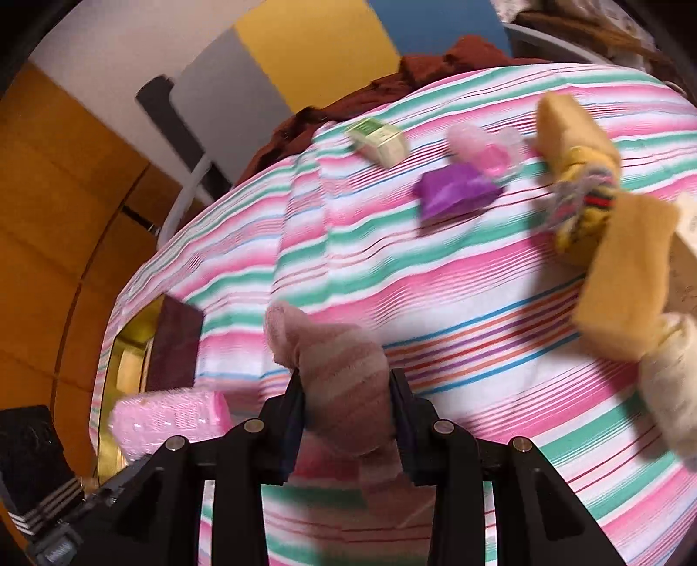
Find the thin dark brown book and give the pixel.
I don't see a thin dark brown book.
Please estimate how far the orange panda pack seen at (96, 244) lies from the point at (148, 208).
I'd need a view that shows the orange panda pack, and this one doesn't.
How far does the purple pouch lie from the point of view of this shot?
Approximately 5.6 inches.
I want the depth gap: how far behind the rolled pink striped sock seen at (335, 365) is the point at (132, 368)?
The point at (132, 368) sits 7.6 inches further back.
